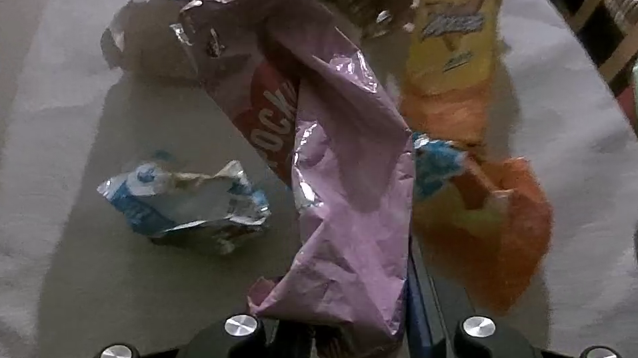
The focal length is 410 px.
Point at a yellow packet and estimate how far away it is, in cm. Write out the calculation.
Location: (454, 34)
Edges: (408, 46), (498, 61)
Size in pixels = √((498 − 408)² + (61 − 46)²) = 91 px
Real size ≈ 5.9 cm
Distance = focal length × real size / size in pixels = 410 × 5.9 / 91 = 26.6 cm
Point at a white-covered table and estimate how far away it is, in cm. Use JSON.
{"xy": [107, 301], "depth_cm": 18.4}
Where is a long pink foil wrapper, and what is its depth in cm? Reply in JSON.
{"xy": [341, 168], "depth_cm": 10.8}
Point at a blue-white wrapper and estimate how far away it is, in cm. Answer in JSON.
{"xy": [187, 201], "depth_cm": 19.3}
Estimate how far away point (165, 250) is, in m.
0.21
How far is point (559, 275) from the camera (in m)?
0.25
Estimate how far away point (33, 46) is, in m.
0.26
